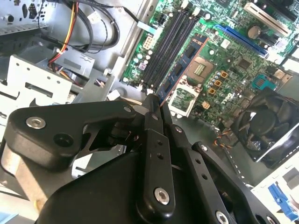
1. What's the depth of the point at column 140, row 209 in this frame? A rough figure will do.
Close to 60 millimeters.
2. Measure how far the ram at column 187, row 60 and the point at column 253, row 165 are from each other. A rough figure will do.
237 millimeters
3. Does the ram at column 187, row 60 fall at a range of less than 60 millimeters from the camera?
Nope.
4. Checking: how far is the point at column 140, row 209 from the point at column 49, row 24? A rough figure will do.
Roughly 338 millimeters in a straight line.
